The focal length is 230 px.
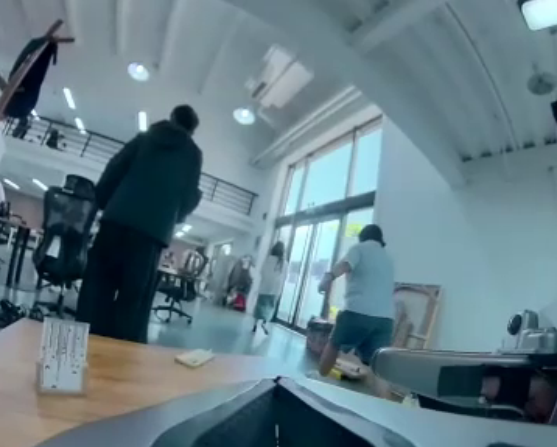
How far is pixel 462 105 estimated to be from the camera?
70.75 inches

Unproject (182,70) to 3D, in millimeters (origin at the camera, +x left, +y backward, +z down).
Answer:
(2052, -4689, -3442)

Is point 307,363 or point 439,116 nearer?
point 439,116

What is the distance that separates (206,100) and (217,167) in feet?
5.784

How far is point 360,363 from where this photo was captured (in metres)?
2.306

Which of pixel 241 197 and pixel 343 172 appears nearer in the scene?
pixel 343 172

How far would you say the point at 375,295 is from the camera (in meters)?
1.736

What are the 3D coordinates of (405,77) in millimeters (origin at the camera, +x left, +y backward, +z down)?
(-1051, -1752, -1257)

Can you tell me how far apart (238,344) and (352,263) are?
1.804m

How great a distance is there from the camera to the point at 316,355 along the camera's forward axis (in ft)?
9.496

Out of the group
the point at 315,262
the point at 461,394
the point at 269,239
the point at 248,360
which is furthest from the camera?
the point at 269,239

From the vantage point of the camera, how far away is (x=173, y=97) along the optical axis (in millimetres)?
5329

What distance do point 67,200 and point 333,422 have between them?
2.151m

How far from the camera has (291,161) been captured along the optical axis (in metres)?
6.427

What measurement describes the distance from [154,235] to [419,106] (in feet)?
7.537

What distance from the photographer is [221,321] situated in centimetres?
373.4

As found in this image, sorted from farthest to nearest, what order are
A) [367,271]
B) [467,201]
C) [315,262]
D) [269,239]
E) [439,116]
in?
[269,239] → [315,262] → [467,201] → [439,116] → [367,271]

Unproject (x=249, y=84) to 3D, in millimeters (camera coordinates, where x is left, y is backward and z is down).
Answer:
(607, -4947, -3074)

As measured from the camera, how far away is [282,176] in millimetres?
6465

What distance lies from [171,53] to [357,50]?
4.528 metres

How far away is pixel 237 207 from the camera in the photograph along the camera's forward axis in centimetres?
666.2

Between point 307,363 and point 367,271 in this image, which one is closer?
point 367,271

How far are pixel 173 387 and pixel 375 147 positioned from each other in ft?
15.501
